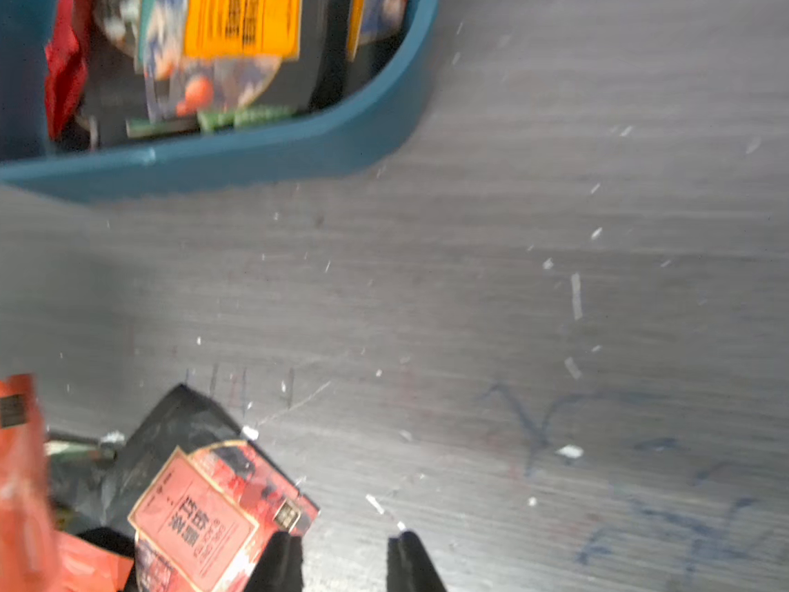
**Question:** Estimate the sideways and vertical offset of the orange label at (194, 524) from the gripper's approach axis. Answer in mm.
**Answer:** The in-plane displacement from the gripper axis to the orange label at (194, 524) amounts to 75 millimetres to the left and 94 millimetres down.

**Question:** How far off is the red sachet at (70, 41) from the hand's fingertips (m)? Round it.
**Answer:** Approximately 0.24 metres.

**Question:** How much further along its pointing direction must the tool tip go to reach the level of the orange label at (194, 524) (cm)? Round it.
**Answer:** Still 8 centimetres.

